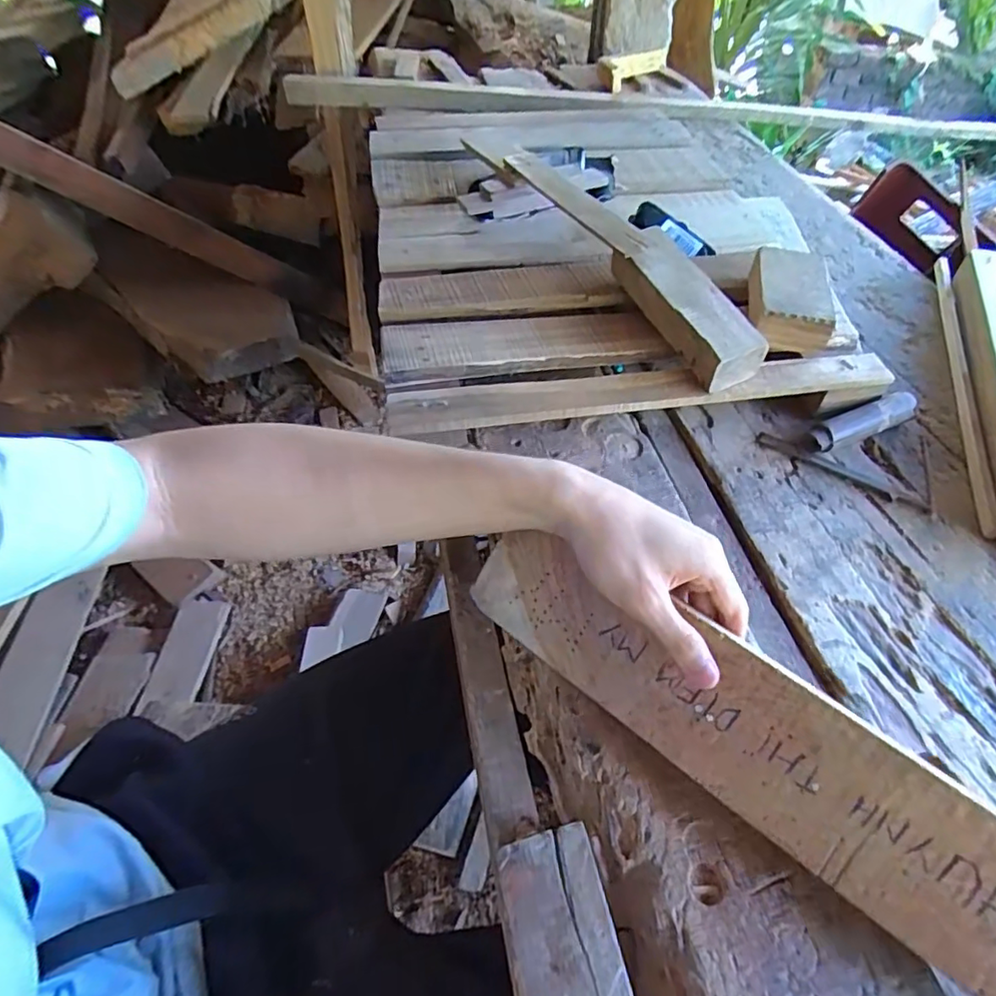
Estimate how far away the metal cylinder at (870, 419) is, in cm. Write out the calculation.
Edges: (813, 442), (917, 401)
Real span ≈ 10.7 cm
Span in pixels = sqrt((917 - 813)^2 + (442 - 401)^2) = 112 px
Focal length ≈ 570 px
Distance = focal length * real span / span in pixels = 570 * 10.7 / 112 = 54.5 cm
